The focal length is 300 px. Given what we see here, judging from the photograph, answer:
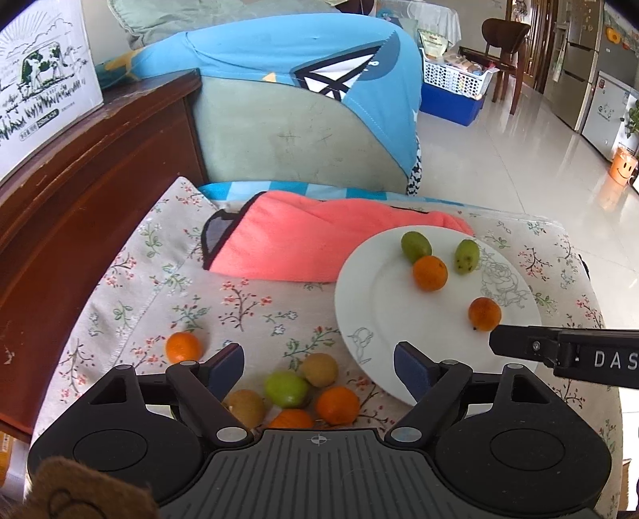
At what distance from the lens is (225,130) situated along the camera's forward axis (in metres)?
0.389

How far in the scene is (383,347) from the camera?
9.09 inches

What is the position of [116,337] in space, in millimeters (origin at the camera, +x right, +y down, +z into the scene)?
(-204, 61, 243)

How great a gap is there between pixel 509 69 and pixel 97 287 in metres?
2.558

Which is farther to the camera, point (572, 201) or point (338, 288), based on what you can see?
point (572, 201)

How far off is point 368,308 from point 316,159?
0.243m

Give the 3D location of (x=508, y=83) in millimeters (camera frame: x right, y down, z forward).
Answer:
(1684, -1726, 1853)

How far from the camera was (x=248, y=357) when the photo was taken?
0.238 m

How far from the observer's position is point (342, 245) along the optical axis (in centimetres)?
29.6

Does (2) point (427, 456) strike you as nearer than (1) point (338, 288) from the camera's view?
Yes

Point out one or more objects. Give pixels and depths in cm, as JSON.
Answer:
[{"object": "glossy tiled floor", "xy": [519, 168], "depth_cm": 113.8}, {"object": "dark wooden side cabinet", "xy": [80, 180], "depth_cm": 20.7}, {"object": "folded coral-pink cloth", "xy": [304, 236], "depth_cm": 29.7}, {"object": "floral fabric cushion", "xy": [248, 304], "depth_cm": 27.5}, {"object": "blue printed cover", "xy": [288, 64], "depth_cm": 29.7}]

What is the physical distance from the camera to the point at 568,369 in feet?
0.298

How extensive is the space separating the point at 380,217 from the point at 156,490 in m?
0.320

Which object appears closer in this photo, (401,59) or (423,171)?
(401,59)

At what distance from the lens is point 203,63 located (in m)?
0.312

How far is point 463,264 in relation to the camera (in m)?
0.274

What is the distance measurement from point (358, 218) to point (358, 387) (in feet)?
0.594

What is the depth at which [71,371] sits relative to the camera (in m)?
0.192
